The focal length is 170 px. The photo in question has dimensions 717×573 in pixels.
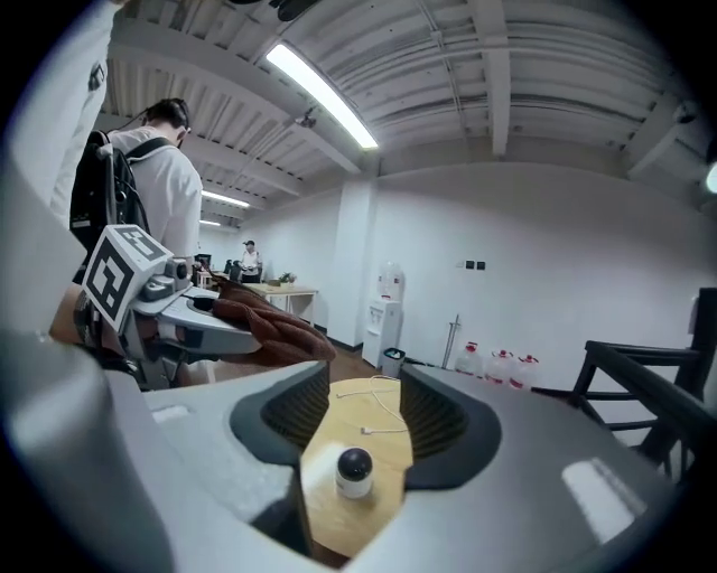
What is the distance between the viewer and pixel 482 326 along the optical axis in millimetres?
1574

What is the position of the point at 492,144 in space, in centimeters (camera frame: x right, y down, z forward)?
(139.7, -147.6, 125.1)

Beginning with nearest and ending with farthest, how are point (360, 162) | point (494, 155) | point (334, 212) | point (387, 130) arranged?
point (494, 155) → point (387, 130) → point (360, 162) → point (334, 212)

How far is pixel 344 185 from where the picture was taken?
93.00 inches

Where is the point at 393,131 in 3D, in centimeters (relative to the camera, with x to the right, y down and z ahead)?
(38.3, -186.6, 167.8)

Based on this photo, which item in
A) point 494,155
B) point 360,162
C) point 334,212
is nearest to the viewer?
point 494,155

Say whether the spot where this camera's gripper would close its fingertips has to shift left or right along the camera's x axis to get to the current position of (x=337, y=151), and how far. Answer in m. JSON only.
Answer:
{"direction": "left", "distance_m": 0.297}

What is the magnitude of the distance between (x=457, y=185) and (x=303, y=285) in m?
2.98

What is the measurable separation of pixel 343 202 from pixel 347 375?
2.33m

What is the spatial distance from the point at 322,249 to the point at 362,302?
49.99 inches

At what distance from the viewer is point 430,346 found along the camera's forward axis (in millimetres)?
1885

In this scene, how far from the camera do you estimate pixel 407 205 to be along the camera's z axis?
204.5 centimetres

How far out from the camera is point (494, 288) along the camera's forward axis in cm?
152.5

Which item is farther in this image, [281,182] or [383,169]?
[281,182]

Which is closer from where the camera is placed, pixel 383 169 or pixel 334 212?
pixel 383 169

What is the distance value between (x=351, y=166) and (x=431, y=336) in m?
2.45

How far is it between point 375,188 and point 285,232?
7.644ft

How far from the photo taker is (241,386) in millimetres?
62

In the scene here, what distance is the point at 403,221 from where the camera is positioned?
2076 millimetres

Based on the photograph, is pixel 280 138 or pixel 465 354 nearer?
pixel 465 354

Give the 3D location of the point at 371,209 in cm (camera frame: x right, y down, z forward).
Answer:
(11.6, -98.1, 221.2)

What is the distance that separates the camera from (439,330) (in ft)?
6.03

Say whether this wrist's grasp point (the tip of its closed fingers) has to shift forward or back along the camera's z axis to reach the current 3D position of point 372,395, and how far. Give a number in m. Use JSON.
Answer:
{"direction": "forward", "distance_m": 0.429}

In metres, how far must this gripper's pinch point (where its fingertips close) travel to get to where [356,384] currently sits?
0.59

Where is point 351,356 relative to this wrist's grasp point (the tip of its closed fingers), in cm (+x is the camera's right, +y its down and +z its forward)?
(-14.9, 95.1, 203.4)

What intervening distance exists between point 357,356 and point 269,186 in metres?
4.07

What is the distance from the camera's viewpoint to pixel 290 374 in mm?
79
